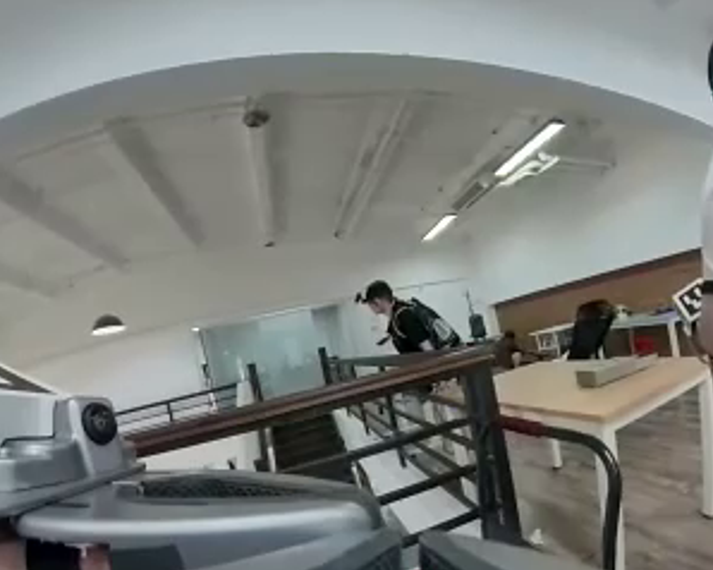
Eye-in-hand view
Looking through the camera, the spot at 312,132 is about 4073 millimeters away.
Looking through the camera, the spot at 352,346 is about 6878 millimeters away.
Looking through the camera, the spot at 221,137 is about 3932 millimeters away.
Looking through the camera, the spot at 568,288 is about 5058 millimeters away.
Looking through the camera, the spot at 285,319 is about 6989 millimeters away.
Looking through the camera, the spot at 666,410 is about 2232 millimeters away.
